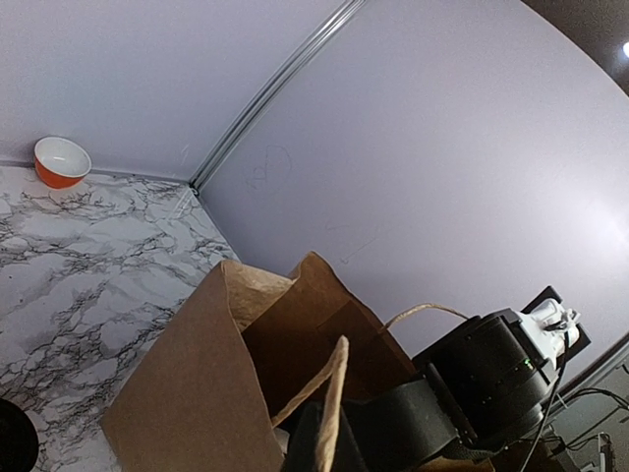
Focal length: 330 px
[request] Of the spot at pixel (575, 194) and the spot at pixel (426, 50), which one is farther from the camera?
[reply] The more distant is the spot at pixel (426, 50).
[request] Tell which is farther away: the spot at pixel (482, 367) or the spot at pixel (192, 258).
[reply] The spot at pixel (192, 258) is the more distant one.
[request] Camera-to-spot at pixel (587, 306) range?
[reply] That's 0.537 metres.
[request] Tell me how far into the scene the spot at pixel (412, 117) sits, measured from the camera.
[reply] Close to 0.676 metres.
